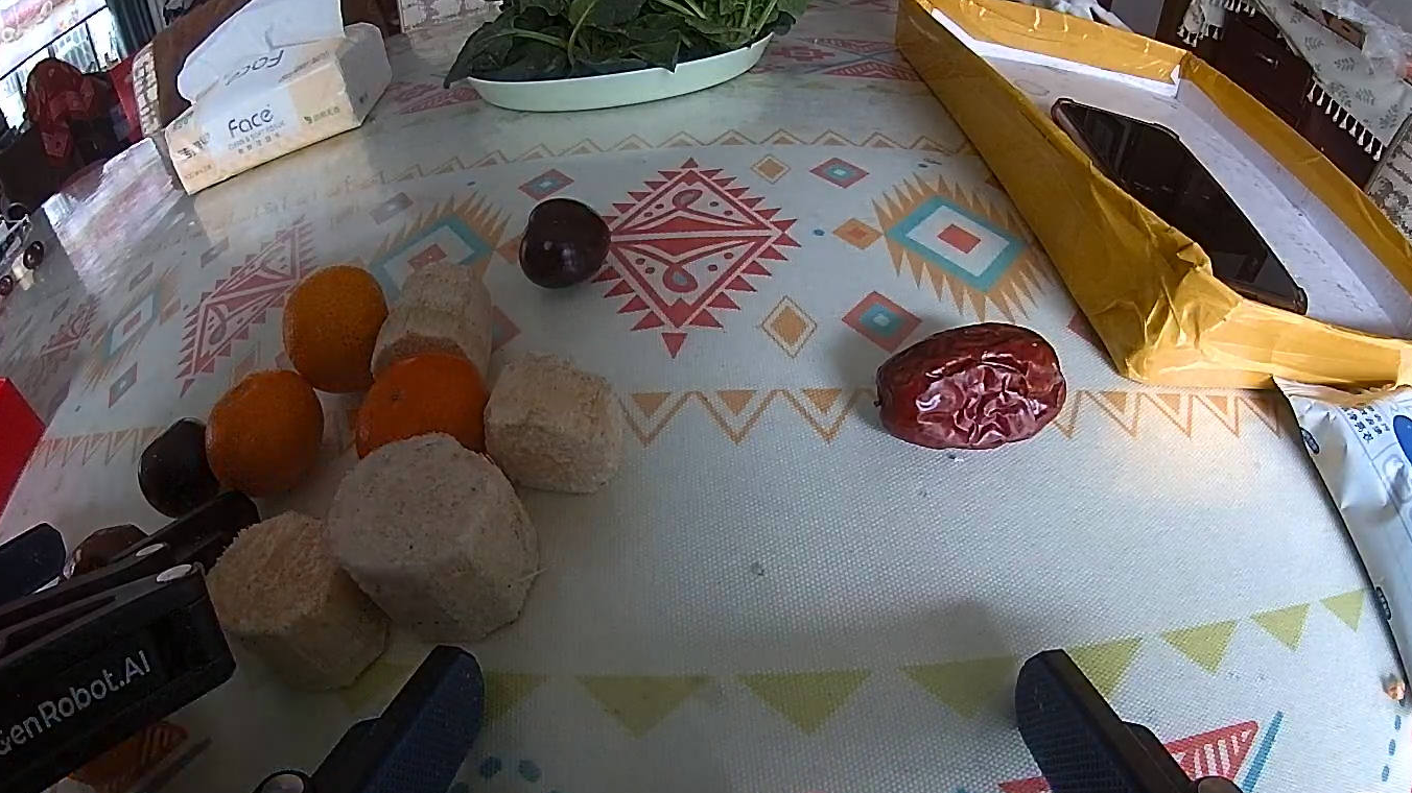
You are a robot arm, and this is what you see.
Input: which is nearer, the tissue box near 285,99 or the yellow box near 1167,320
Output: The yellow box.
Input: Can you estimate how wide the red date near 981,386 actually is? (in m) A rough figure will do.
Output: 0.03 meters.
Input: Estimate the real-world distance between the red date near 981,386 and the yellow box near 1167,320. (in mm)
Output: 63 millimeters.
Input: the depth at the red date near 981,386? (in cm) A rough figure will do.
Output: 13 centimeters.
